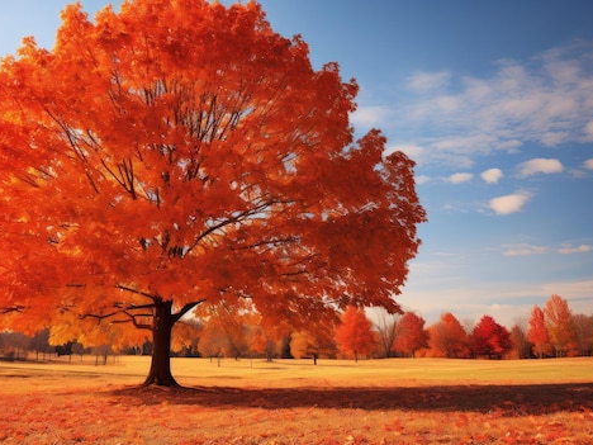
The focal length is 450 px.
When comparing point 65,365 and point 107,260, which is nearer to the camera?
point 107,260

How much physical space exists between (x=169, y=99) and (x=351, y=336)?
189 ft

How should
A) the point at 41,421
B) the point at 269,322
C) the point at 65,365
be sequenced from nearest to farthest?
the point at 41,421 < the point at 269,322 < the point at 65,365

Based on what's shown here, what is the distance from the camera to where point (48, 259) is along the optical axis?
36.7 feet

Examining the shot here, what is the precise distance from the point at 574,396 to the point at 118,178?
1433 cm

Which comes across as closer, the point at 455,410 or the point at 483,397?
the point at 455,410

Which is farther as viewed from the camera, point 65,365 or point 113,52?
point 65,365

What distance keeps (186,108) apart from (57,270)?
6200mm

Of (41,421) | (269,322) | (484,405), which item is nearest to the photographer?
(41,421)

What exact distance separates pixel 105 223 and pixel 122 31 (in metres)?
5.87

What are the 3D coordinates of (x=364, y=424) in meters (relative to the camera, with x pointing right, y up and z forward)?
(1.16, -3.47, 7.88)

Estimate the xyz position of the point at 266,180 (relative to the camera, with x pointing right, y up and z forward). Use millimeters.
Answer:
(-835, 1160, 12543)

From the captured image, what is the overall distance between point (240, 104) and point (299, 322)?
6.95 metres

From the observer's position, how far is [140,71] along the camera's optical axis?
13.0 m

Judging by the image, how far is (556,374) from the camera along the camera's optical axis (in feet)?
80.1

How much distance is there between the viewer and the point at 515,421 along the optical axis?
7.76m

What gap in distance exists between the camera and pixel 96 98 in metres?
12.9

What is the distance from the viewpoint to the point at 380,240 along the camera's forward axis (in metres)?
12.4

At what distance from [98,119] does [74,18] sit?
3485mm

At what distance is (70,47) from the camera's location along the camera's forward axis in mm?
12750

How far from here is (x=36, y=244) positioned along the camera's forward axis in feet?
37.9

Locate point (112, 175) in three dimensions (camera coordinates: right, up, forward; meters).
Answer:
(-6.08, 1.55, 14.59)

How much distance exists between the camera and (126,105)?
12.3m
